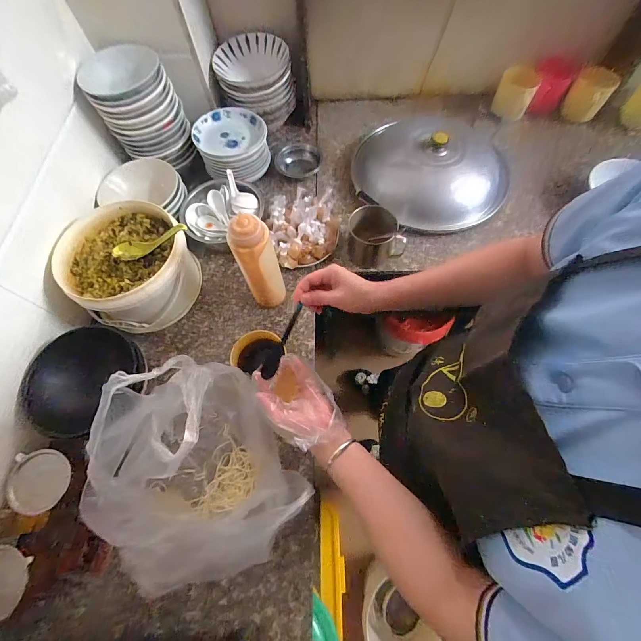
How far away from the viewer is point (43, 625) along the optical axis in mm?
457

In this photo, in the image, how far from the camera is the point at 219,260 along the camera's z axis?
2.527 ft

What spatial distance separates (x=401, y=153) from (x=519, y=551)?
2.606 feet

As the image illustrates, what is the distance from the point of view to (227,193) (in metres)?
0.752

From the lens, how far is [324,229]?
2.327 feet

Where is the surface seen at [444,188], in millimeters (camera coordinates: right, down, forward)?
(295, -313, 755)

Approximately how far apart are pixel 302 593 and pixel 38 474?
466 mm

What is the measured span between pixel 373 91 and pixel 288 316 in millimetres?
814

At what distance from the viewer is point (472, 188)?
0.760 meters

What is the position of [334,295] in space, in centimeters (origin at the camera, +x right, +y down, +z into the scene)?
(1.9, -3.5, 44.6)

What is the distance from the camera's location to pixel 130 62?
2.244 ft

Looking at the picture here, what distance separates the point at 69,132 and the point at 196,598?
0.921 m

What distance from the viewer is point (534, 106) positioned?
88.2 cm

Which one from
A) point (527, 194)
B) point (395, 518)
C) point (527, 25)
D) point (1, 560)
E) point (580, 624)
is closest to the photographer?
point (580, 624)

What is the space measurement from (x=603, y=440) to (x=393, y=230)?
0.593 m

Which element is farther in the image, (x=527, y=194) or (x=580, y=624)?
(x=527, y=194)

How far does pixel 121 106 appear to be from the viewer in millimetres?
673

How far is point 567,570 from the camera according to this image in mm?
180

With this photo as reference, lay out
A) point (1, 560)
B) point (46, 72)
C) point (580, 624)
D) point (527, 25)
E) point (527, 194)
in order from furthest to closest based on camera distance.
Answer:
point (527, 25)
point (527, 194)
point (46, 72)
point (1, 560)
point (580, 624)

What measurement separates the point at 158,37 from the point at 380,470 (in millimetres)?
969

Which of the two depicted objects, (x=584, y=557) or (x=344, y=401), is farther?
(x=344, y=401)

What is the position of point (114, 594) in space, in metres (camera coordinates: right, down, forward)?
(-0.333, 0.442, 0.513)
